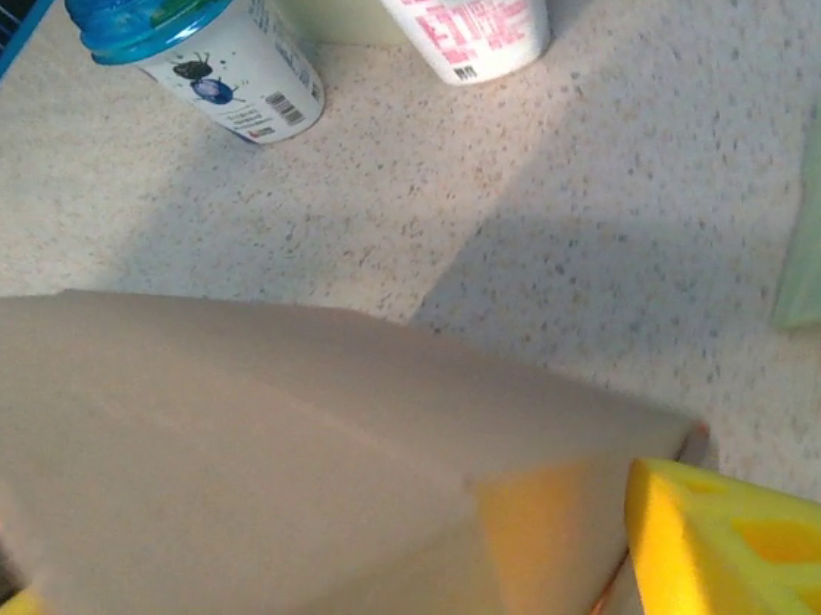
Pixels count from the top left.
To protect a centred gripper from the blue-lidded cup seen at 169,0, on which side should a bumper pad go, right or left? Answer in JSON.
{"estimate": "left"}
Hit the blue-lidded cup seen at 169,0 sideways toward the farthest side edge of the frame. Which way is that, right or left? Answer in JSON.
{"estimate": "right"}
